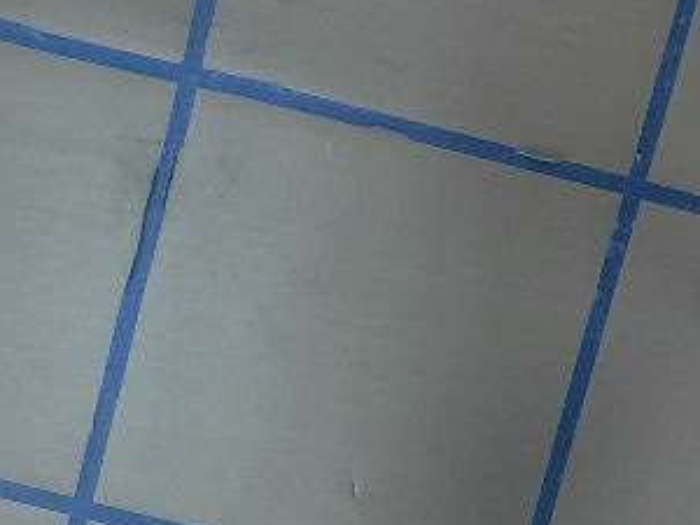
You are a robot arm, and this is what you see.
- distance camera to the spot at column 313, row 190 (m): 0.56
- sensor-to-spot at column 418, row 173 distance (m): 0.56
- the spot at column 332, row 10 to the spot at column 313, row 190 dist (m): 0.09
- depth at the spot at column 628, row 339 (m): 0.58
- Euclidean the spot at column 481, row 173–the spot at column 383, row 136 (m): 0.06
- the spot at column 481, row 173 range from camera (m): 0.57
